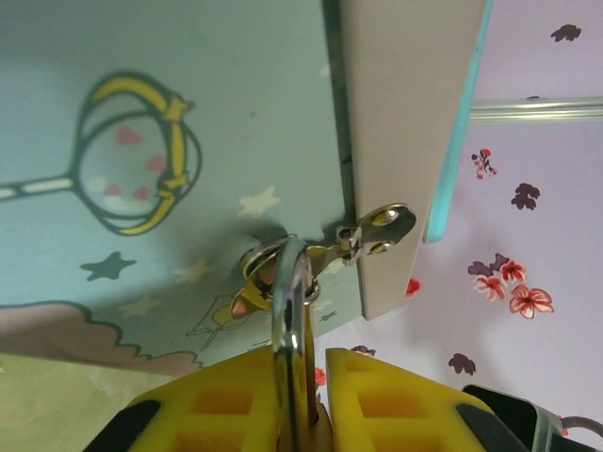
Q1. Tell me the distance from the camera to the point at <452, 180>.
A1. roughly 326 mm

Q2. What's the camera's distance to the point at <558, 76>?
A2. roughly 678 mm

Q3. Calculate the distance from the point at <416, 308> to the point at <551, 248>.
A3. roughly 266 mm

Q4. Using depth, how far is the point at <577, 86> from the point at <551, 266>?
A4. roughly 348 mm

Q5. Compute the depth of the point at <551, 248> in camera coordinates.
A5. roughly 660 mm

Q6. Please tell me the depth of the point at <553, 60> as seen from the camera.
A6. roughly 647 mm

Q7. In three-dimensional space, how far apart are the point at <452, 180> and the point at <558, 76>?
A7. roughly 543 mm

